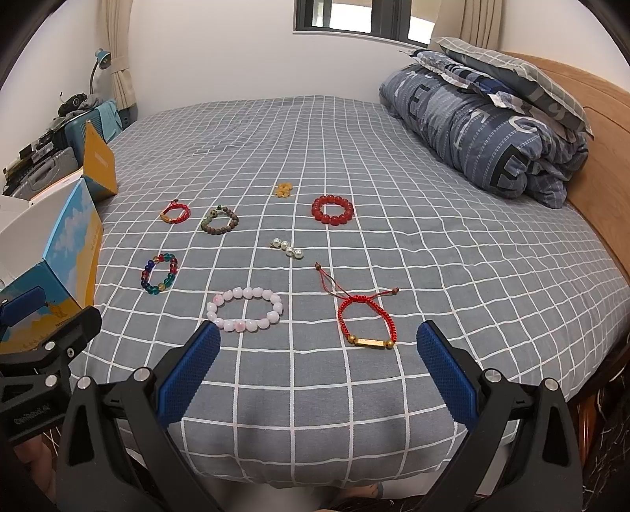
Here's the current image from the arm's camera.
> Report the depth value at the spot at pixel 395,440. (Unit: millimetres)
152 millimeters.
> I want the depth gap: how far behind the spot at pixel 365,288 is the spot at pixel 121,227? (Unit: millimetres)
57 millimeters.
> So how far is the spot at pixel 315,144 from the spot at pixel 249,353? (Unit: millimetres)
654 millimeters.
